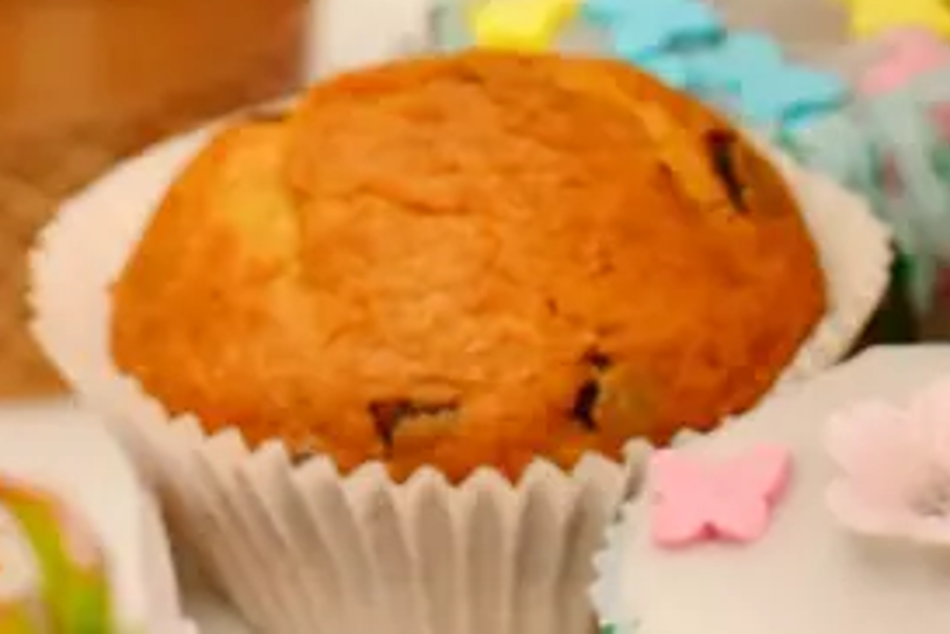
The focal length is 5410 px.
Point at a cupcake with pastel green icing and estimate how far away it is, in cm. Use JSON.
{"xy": [840, 60], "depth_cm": 55.1}
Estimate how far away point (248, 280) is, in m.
0.499
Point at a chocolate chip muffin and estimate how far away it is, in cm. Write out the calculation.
Location: (468, 269)
Edge pixels: (120, 290), (809, 249)
Size in pixels = √((809 − 120)² + (290 − 249)²) = 690 px
Real size ≈ 6.3 cm
Depth = focal length × real size ÷ size in pixels = 5410 × 6.3 ÷ 690 = 49.4 cm
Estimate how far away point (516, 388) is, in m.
0.490
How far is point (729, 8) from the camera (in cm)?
55.9
